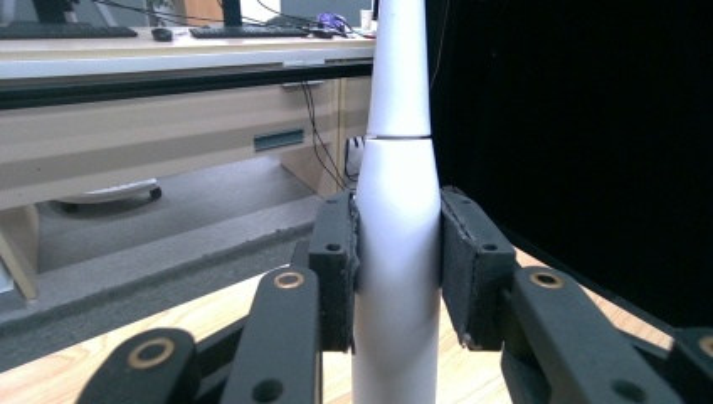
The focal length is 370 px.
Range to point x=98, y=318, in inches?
45.6 inches
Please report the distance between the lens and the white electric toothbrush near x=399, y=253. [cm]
9.4 centimetres
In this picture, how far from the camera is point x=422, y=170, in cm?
9.5 centimetres
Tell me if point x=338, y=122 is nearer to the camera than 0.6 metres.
no
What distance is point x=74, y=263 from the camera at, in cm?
133.9 centimetres
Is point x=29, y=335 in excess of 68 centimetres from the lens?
yes
